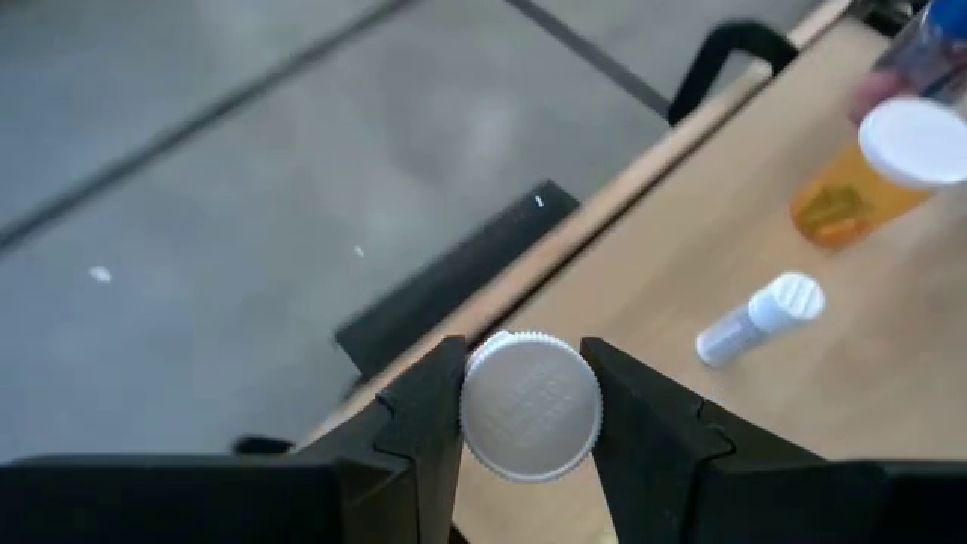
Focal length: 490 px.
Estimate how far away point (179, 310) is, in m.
1.282
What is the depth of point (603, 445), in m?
0.090
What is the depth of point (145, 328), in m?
1.263
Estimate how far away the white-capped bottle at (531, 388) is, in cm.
8.8
